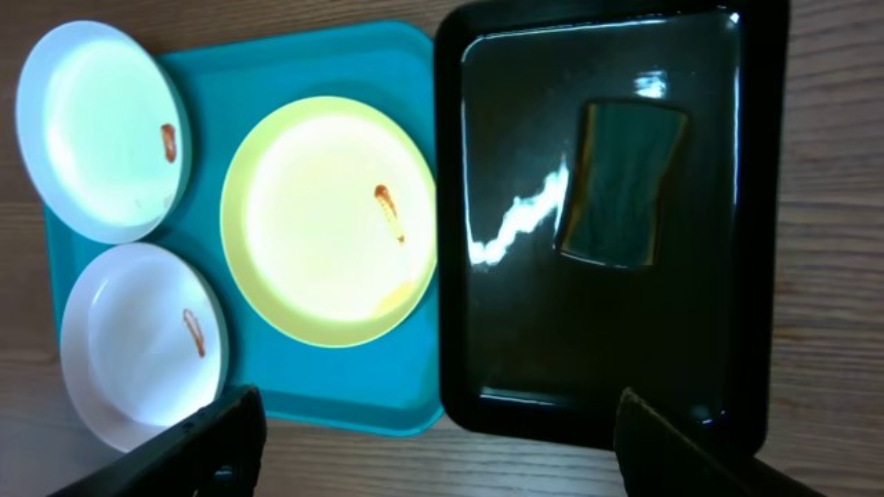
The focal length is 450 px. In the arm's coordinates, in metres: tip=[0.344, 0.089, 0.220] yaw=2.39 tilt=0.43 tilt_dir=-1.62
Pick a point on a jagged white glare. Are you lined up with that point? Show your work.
Jagged white glare: pixel (522, 218)
Where the gripper would land: (534, 266)
Error right in the image ~ -0.008 m
Error up in the image ~ 0.032 m
Image right, in the arm's axes = (cos(yaw), sin(yaw)) = (cos(2.39), sin(2.39)) = (-0.731, 0.683)
Image up, in the arm's axes = (-sin(yaw), cos(yaw)) = (-0.683, -0.731)
Move = error right * image right + error up * image up = -0.008 * (-0.731, 0.683) + 0.032 * (-0.683, -0.731) = (-0.016, -0.029) m
Goal = tip + move = (0.344, 0.089) + (-0.016, -0.029) = (0.328, 0.060) m
Length of the move = sqrt((-0.016)**2 + (-0.029)**2) = 0.033 m
Lined up (within 0.02 m)? 0.033 >= 0.02, so no
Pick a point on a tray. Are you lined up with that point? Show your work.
Tray: pixel (351, 391)
Where the gripper would land: (534, 266)
Error right in the image ~ -0.143 m
Error up in the image ~ -0.109 m
Image right, in the arm's axes = (cos(yaw), sin(yaw)) = (cos(2.39), sin(2.39)) = (-0.731, 0.683)
Image up, in the arm's axes = (-sin(yaw), cos(yaw)) = (-0.683, -0.731)
Move = error right * image right + error up * image up = -0.143 * (-0.731, 0.683) + (-0.109) * (-0.683, -0.731) = (0.179, -0.018) m
Goal = tip + move = (0.344, 0.089) + (0.179, -0.018) = (0.523, 0.071) m
Length of the move = sqrt(0.179**2 + (-0.018)**2) = 0.180 m
Lined up (within 0.02 m)? 0.180 >= 0.02, so no
